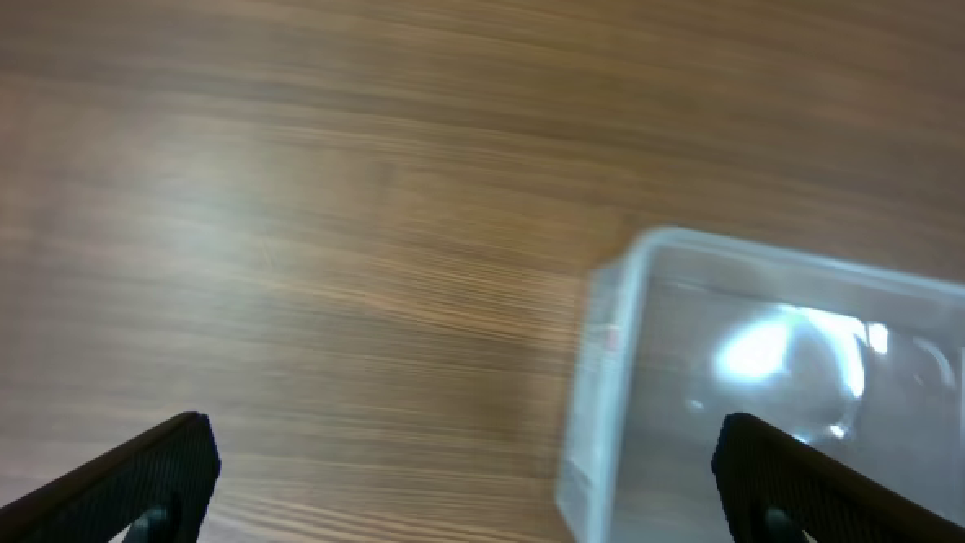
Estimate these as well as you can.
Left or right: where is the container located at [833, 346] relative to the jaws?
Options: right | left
right
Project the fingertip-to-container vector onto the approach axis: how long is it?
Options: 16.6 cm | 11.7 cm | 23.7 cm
23.7 cm
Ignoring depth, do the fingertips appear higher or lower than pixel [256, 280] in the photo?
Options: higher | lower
lower
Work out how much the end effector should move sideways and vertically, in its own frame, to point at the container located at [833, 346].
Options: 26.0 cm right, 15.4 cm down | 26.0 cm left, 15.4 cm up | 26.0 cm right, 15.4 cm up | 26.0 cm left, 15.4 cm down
26.0 cm right, 15.4 cm down
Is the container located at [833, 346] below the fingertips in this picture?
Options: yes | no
no
